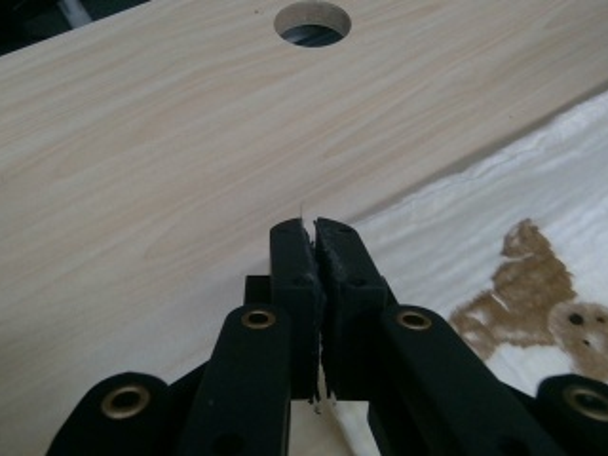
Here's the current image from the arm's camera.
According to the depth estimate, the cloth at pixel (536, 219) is 19.7 cm from the camera.
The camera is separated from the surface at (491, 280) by 18.1 cm.
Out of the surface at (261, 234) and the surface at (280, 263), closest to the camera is the surface at (280, 263).
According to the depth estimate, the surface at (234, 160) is 20.6 cm from the camera.
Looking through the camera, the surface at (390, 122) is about 22.3 cm away.
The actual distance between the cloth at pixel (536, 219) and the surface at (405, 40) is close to 13.4 cm.
